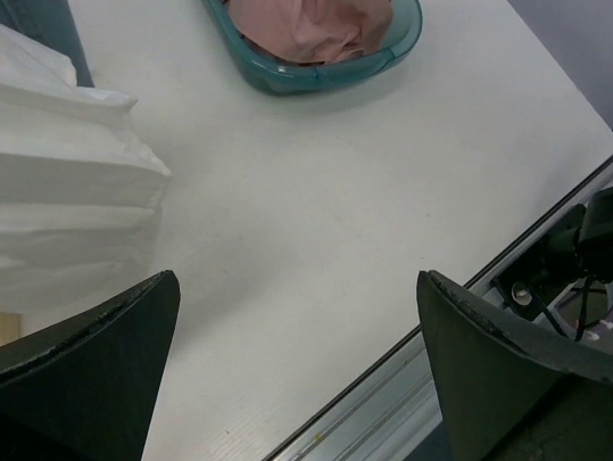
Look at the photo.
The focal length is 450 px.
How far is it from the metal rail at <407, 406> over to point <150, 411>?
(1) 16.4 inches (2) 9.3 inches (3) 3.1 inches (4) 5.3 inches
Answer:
1
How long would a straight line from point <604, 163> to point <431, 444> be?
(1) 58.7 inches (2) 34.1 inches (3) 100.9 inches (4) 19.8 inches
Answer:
4
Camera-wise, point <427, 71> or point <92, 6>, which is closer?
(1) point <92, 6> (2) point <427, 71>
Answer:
1
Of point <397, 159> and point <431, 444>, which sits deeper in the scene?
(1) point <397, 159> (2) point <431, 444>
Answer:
1
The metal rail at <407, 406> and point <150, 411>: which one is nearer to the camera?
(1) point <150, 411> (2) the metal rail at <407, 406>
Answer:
1
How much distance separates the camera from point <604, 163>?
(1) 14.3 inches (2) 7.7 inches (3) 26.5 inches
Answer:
3
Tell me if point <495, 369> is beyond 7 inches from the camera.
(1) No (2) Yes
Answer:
1
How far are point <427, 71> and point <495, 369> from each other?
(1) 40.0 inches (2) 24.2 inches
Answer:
2
